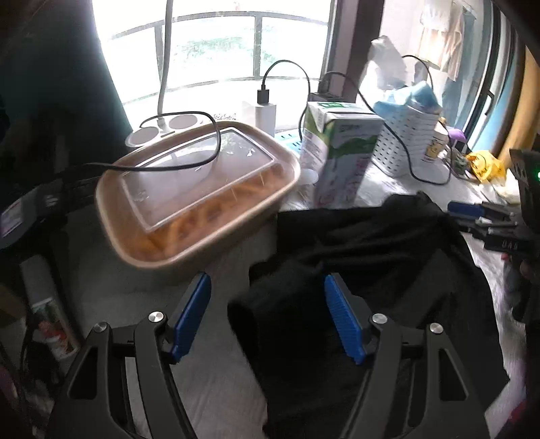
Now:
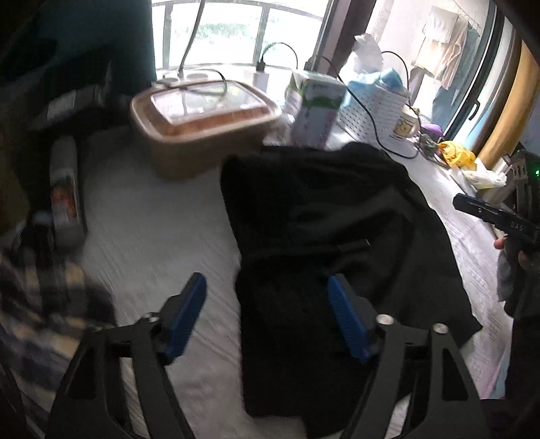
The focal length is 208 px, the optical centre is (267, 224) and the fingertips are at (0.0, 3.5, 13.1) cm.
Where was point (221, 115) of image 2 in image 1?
[216, 199]
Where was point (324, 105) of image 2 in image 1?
[355, 150]
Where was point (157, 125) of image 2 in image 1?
[132, 234]
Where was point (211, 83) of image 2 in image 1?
[199, 136]
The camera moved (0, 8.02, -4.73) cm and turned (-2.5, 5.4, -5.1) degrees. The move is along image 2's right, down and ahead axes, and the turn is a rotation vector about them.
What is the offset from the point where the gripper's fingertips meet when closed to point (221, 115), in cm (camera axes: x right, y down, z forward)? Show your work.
Match in image 1: (216, 199)
Lens distortion: too large to triangulate
Estimated depth ≈ 18.2 cm
Right of the camera ≈ -4.6 cm
Down from the camera ≈ -10.8 cm
Offset = (right, down, depth) - fingertips = (-4.6, -10.8, 18.2) - (0.0, 3.5, 13.1) = (-4.6, -14.3, 5.1) cm
Between the fingers? no
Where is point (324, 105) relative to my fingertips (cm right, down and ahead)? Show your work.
Match in image 1: (355, 150)
Lens distortion: too large to triangulate
Estimated depth ≈ 22.2 cm
Right of the camera ≈ 7.0 cm
Down from the camera ≈ -14.9 cm
Offset = (right, down, depth) - fingertips = (7.0, -14.9, 22.2) - (0.0, 3.5, 13.1) = (7.0, -18.4, 9.1) cm
Between the fingers? no
